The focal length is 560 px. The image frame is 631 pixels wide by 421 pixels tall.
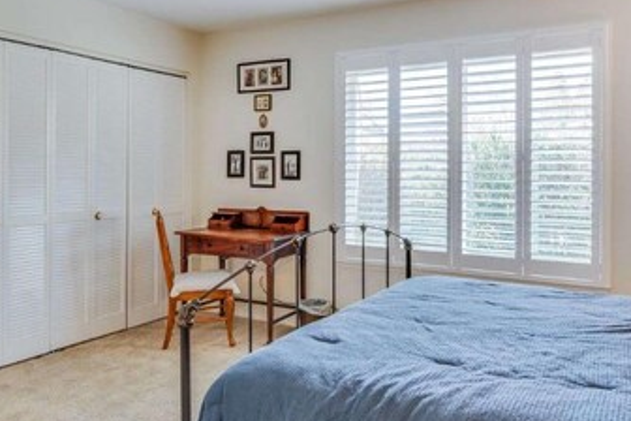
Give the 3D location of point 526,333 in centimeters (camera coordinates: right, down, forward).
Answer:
(73, 42, 191)

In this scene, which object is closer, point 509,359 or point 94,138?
point 509,359

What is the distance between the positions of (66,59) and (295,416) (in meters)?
3.34

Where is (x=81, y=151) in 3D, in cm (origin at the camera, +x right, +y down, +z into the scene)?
(-165, -43, 405)

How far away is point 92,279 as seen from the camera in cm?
420

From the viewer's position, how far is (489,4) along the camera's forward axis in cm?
359

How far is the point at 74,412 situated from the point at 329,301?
190cm

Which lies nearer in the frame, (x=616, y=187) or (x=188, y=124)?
(x=616, y=187)

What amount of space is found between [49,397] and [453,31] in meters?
3.31

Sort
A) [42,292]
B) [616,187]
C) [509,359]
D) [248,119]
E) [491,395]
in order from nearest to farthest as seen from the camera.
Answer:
1. [491,395]
2. [509,359]
3. [616,187]
4. [42,292]
5. [248,119]

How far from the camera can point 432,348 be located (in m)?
1.78

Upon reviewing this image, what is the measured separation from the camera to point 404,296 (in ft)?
8.02

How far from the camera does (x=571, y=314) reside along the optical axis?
212 centimetres

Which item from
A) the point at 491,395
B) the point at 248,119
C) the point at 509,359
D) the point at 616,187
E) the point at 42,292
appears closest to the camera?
the point at 491,395

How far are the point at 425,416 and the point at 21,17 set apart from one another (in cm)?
354

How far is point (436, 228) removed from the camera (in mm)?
3863

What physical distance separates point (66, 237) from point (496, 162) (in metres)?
2.97

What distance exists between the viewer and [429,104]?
3835 millimetres

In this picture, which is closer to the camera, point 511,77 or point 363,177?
point 511,77

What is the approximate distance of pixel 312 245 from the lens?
4470mm

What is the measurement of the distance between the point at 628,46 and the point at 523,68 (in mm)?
609

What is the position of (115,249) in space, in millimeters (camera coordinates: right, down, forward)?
(-1497, 278, 4351)

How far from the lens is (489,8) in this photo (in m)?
3.59
